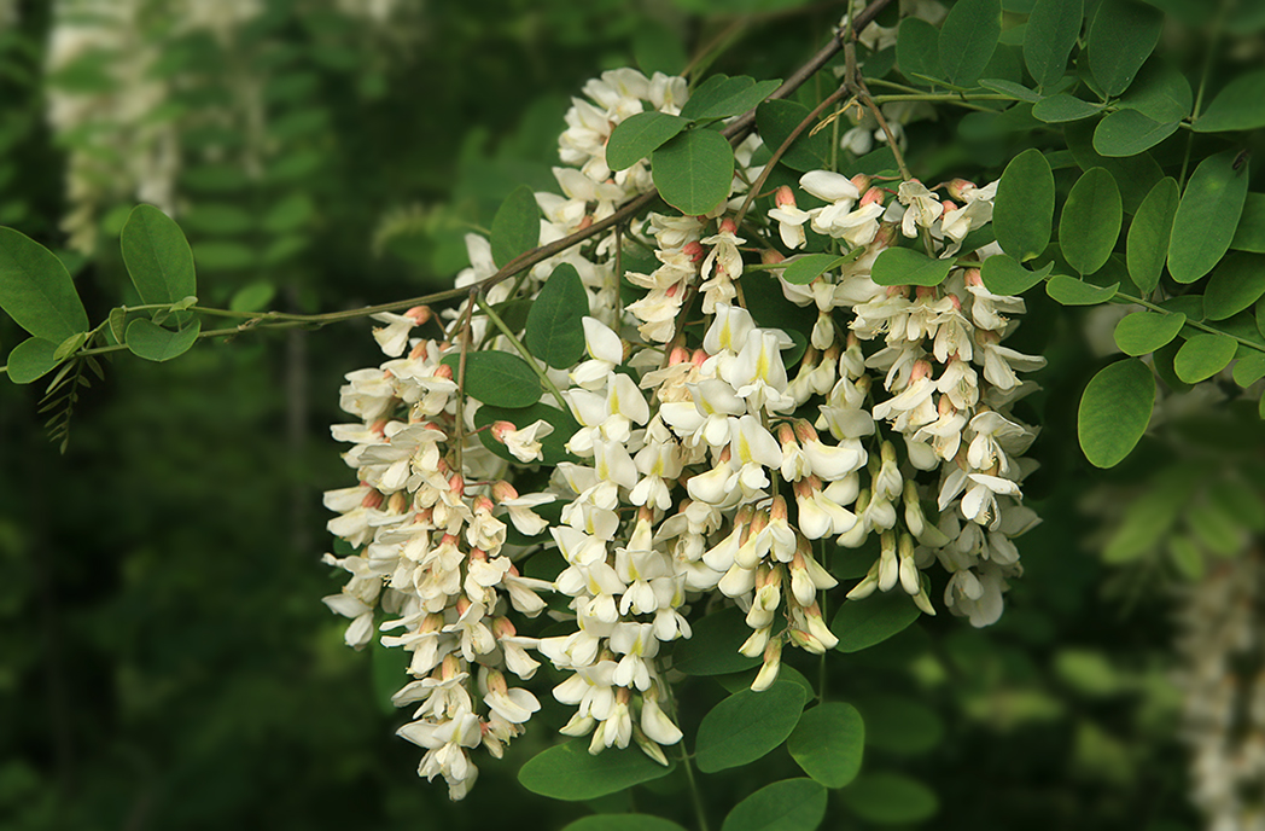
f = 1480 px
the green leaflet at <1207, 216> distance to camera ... 40.1 cm
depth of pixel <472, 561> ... 40.7 cm
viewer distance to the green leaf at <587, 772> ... 42.2 cm
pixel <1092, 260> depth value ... 40.5 cm
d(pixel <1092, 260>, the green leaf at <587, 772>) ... 20.0 cm
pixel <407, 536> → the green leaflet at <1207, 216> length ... 23.5 cm
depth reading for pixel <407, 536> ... 41.4 cm
